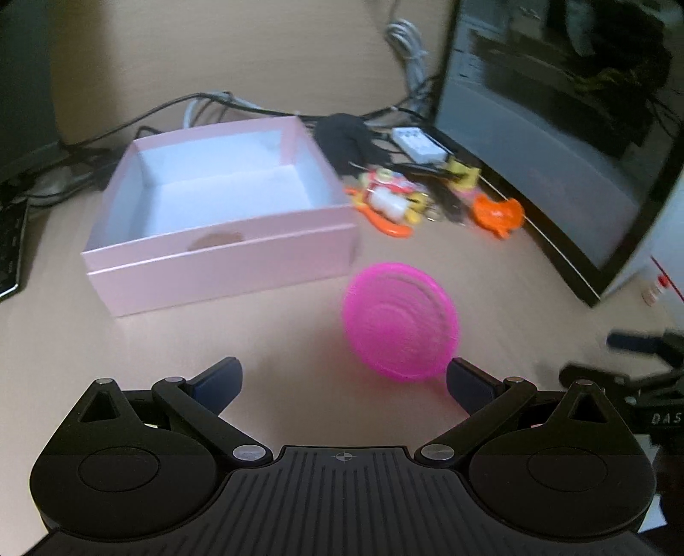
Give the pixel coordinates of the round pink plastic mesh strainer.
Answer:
(399, 320)

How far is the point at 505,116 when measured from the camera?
1.037 ft

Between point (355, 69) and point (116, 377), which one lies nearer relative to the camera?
point (116, 377)

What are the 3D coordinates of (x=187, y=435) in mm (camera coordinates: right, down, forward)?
(-41, 41, 71)

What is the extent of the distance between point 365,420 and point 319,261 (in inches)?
4.77

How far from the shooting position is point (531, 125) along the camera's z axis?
286 mm

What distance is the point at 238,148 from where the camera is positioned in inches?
13.13

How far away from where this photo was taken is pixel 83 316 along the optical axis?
20.2 centimetres

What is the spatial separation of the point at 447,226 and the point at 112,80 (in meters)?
0.472

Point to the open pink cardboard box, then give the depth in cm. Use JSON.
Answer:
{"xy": [222, 260], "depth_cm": 20.7}

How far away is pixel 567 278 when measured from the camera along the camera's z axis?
0.290 m

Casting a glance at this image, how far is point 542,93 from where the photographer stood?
0.294 m

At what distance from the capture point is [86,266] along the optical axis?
165 mm

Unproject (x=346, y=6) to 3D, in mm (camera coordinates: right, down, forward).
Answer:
(7, -391, 330)

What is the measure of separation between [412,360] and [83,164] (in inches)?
19.46

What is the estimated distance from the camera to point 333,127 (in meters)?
0.337

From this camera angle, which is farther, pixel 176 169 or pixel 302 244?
pixel 176 169

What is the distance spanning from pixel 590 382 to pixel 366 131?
33.6cm

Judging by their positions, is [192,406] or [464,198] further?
[464,198]
